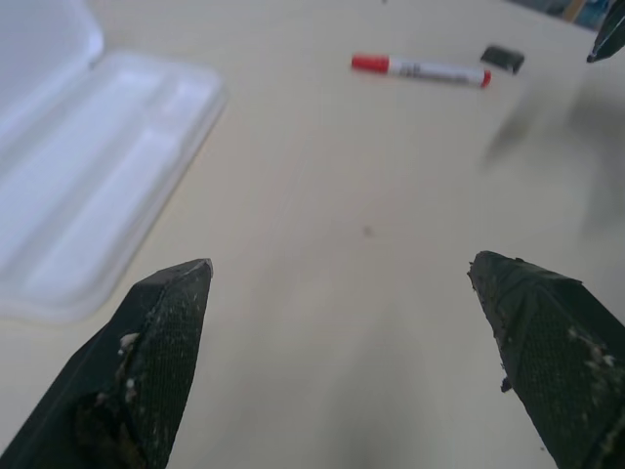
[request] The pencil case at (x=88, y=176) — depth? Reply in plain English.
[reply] Depth: 213 mm.
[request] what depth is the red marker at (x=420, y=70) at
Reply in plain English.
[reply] That's 343 mm.
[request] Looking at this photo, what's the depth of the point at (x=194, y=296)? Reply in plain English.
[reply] 89 mm, roughly.
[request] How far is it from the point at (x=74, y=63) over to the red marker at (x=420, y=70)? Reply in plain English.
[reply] The distance is about 280 mm.
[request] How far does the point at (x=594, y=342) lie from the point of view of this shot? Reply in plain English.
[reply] Approximately 62 mm.
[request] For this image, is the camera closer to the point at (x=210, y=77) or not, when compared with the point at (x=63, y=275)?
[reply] no
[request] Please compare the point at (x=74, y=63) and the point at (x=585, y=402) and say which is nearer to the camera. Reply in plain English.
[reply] Going with the point at (x=585, y=402).
